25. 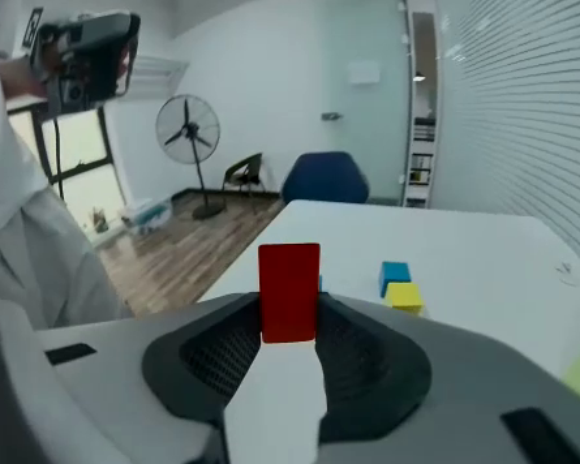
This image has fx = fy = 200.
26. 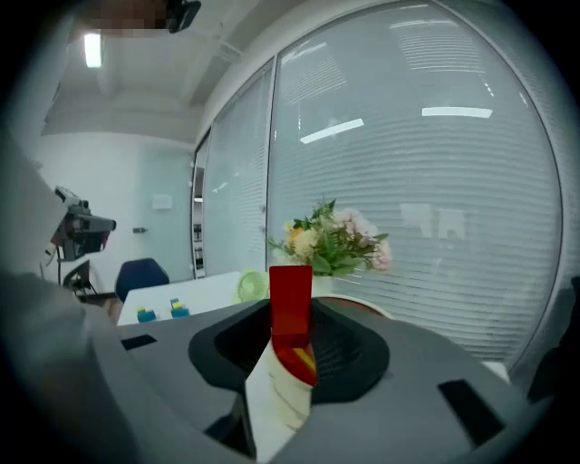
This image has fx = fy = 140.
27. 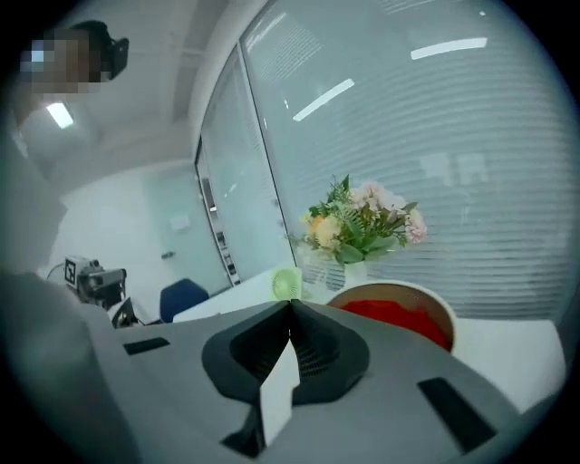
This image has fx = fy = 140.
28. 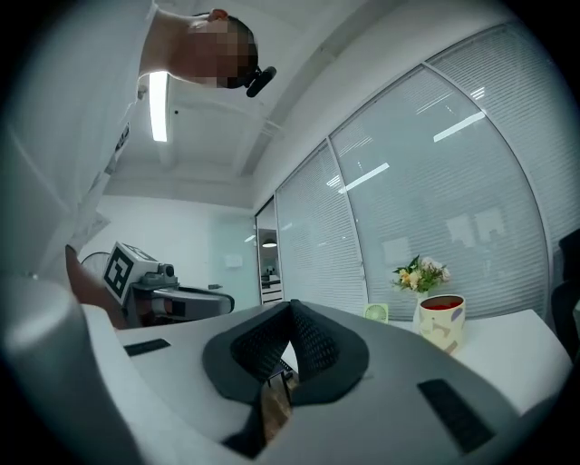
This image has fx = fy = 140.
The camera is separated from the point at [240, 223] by 240.9 cm.
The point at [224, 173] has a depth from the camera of 257.5 cm.
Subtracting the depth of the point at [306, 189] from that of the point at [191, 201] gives 65.3 cm.
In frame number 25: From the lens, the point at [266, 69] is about 164.7 cm away.
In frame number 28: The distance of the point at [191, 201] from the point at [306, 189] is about 198.9 cm.
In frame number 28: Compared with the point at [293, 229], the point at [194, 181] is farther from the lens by 68.4 cm.
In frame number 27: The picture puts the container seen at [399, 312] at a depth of 17.1 cm.
